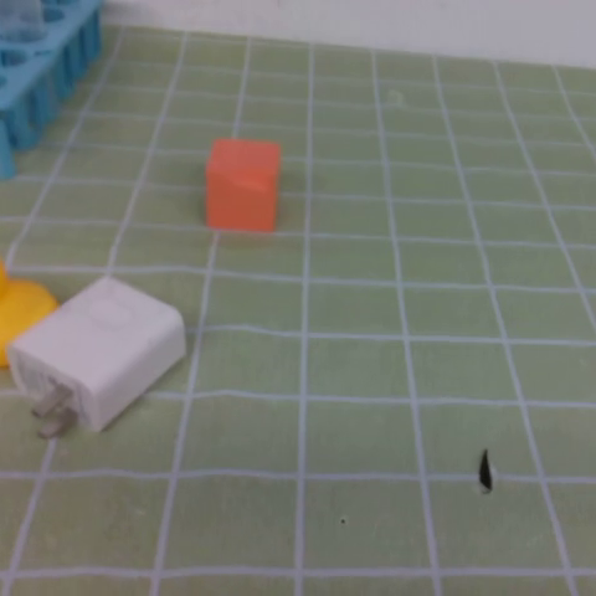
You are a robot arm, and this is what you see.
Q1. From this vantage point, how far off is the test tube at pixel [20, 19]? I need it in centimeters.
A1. 47 cm

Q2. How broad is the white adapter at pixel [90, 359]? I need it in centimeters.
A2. 7 cm

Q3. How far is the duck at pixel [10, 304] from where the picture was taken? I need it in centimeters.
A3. 33 cm

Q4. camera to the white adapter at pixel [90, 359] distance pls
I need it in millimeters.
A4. 303 mm

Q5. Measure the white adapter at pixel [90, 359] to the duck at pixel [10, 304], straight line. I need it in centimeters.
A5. 6 cm

